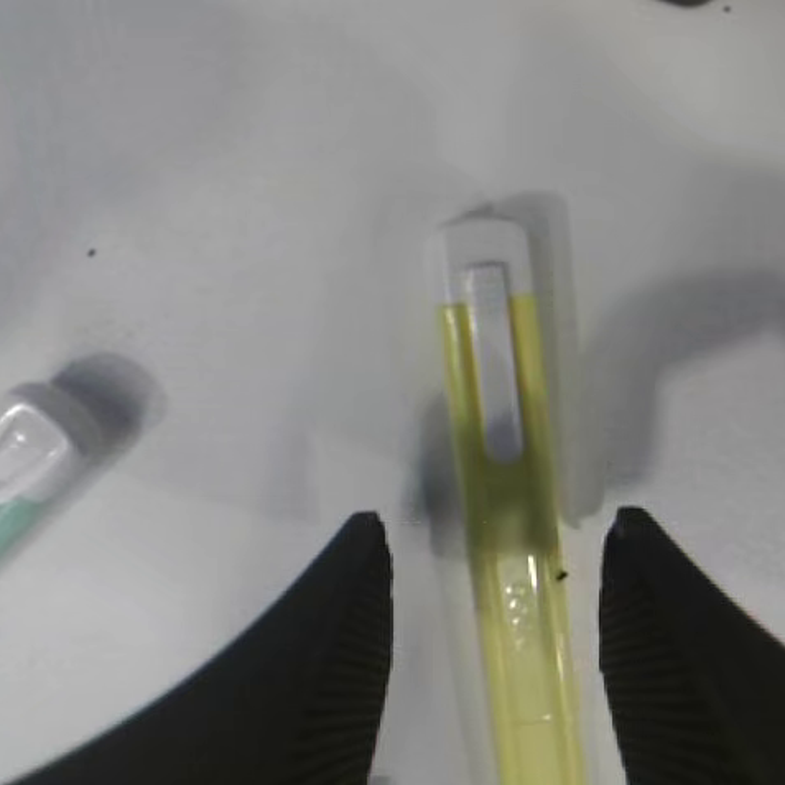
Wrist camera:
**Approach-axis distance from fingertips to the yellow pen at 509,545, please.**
12 millimeters

